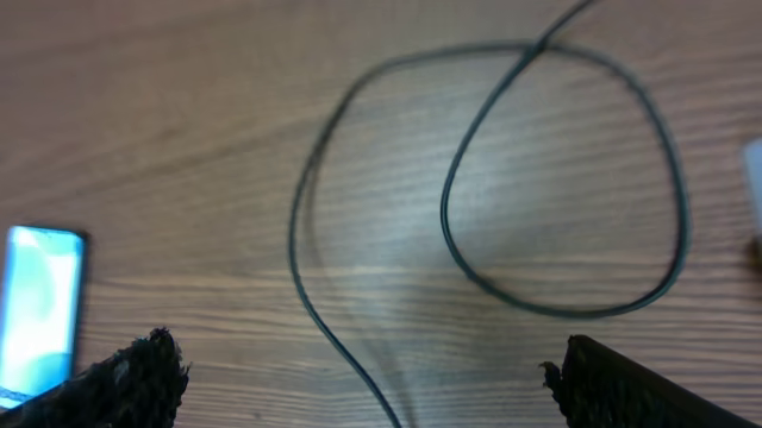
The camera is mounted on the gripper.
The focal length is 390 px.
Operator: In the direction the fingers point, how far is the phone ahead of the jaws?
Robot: The phone is 21.0cm ahead.
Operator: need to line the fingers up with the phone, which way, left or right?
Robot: Left, I think.
